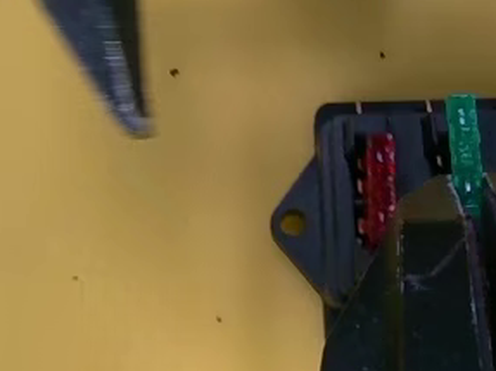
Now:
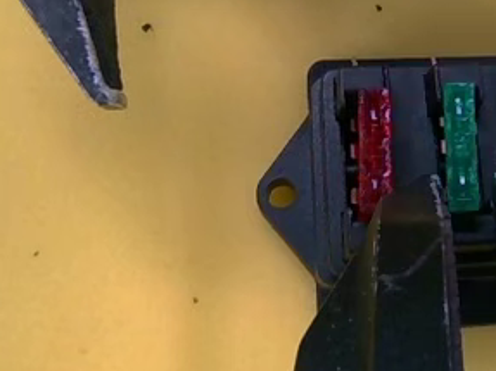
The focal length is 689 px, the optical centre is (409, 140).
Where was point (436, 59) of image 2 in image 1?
[431, 104]
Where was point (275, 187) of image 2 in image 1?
[287, 216]
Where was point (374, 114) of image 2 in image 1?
[380, 156]
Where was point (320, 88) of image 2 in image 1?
[330, 131]
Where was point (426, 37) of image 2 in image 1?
[421, 83]
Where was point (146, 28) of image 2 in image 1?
[173, 73]
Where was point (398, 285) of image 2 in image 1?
on the gripper
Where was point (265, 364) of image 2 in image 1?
out of view
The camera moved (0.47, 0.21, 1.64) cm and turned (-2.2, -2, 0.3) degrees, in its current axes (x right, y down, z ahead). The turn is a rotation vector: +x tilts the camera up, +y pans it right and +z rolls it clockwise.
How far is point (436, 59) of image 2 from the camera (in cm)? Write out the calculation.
In image 1: (431, 104)
Lens distortion: small
Corrected for the turn = (431, 104) rotated by (2.2, 2, -0.3) degrees = (455, 77)
Parallax in x = 455 - 436 = 19 px
Pixels from centre = 455 - 409 = 46 px
Depth = (focal length * move right - pixels from centre * move ahead) / parallax = (689 * 0.47 - 46 * 1.64) / 19 = (323.83 - 75.44) / 19 = 248.39 / 19 = 13.1 cm
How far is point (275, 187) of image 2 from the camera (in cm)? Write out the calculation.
In image 1: (287, 216)
Lens distortion: small
Corrected for the turn = (287, 216) rotated by (2.2, 2, -0.3) degrees = (312, 190)
Parallax in x = 312 - 275 = 37 px
Pixels from centre = 312 - 409 = -97 px
Depth = (focal length * move right - pixels from centre * move ahead) / parallax = (689 * 0.47 - (-97) * 1.64) / 37 = (323.83 - (-159.08)) / 37 = 482.91 / 37 = 13.1 cm
